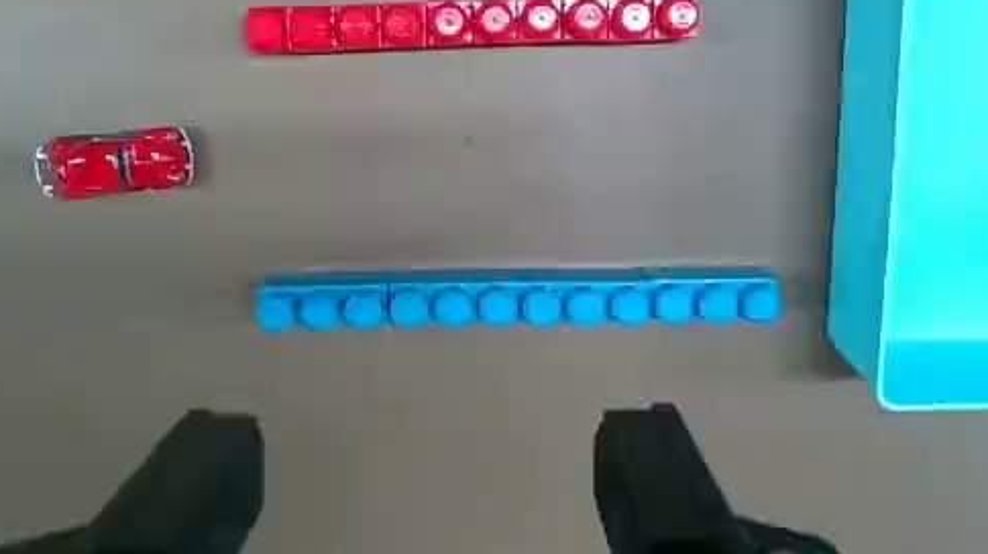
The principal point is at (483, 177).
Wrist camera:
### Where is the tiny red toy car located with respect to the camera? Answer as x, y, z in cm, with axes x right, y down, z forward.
(-28.7, -0.7, 55.4)

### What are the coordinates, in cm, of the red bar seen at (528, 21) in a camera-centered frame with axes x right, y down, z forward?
(3.1, -10.4, 52.8)

